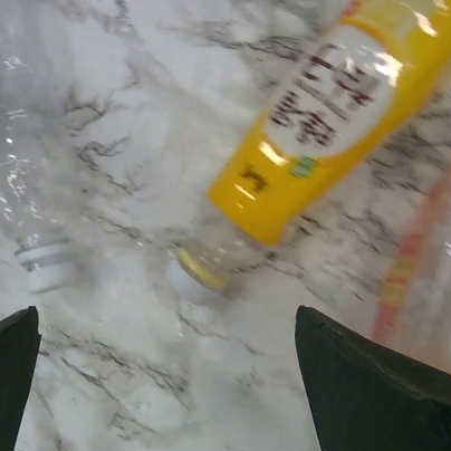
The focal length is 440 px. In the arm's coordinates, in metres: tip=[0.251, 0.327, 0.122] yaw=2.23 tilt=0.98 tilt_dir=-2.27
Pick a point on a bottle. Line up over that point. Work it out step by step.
Bottle: pixel (368, 75)
Where the gripper would land: (231, 308)
Offset right in the image: about 0.072 m
Offset up in the image: about 0.091 m
Image right, in the arm's axes = (cos(yaw), sin(yaw)) = (cos(2.23), sin(2.23)) = (-0.612, 0.790)
Image up, in the arm's axes = (-sin(yaw), cos(yaw)) = (-0.790, -0.612)
Move = offset right * image right + offset up * image up = 0.072 * (-0.612, 0.790) + 0.091 * (-0.790, -0.612) = (-0.116, 0.001) m
Goal = tip + move = (0.251, 0.327) + (-0.116, 0.001) = (0.135, 0.328) m
Distance to move = sqrt((-0.116)^2 + 0.001^2) = 0.116 m
Lined up to begin with (within 0.02 m)? 0.116 >= 0.02, so no
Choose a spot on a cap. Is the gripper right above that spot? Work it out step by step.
Cap: pixel (184, 284)
Where the gripper would land: (231, 308)
Offset right in the image: about -0.015 m
Offset up in the image: about 0.014 m
Image right, in the arm's axes = (cos(yaw), sin(yaw)) = (cos(2.23), sin(2.23)) = (-0.612, 0.790)
Image up, in the arm's axes = (-sin(yaw), cos(yaw)) = (-0.790, -0.612)
Move = offset right * image right + offset up * image up = -0.015 * (-0.612, 0.790) + 0.014 * (-0.790, -0.612) = (-0.002, -0.020) m
Goal = tip + move = (0.251, 0.327) + (-0.002, -0.020) = (0.249, 0.307) m
Distance to move = sqrt((-0.002)^2 + (-0.020)^2) = 0.02010 m
Lined up (within 0.02 m)? 0.02010 >= 0.02, so no
